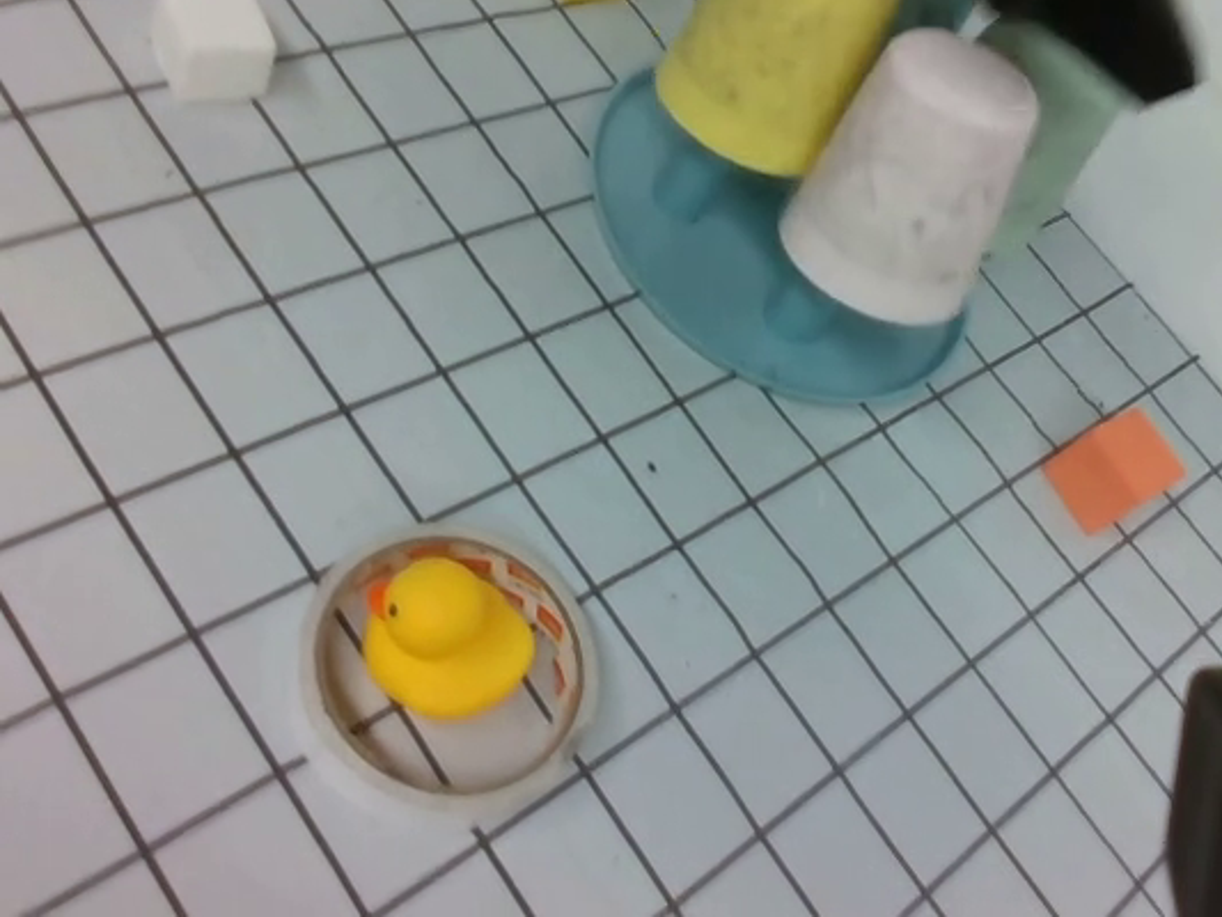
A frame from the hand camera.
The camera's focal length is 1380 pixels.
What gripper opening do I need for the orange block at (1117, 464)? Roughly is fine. 5 centimetres
